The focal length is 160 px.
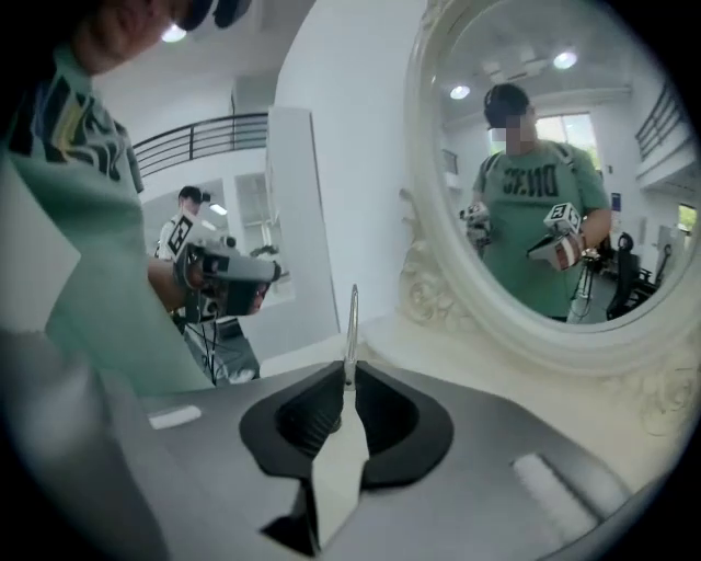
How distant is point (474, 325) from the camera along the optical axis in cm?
25.4

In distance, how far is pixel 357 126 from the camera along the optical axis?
1.395 feet

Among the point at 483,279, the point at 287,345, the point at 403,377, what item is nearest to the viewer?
the point at 403,377

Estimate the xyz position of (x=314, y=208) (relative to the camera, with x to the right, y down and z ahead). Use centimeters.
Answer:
(-19.6, -38.4, 85.8)

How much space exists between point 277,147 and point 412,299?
3.158 ft

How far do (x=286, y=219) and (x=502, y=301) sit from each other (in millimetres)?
901

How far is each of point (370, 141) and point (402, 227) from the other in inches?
11.01

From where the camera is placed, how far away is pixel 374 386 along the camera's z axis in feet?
0.277

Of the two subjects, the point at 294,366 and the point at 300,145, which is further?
the point at 300,145

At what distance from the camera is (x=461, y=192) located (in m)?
0.254

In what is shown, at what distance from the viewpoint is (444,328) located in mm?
318

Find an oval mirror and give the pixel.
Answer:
[547,185]

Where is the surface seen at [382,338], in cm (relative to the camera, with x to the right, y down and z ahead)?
(7.4, 13.7, 36.6)

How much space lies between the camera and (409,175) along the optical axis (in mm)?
301

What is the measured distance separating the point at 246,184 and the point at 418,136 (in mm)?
3054

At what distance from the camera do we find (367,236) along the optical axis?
0.548 meters

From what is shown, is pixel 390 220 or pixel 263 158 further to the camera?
pixel 263 158

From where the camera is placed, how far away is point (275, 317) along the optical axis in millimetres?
871
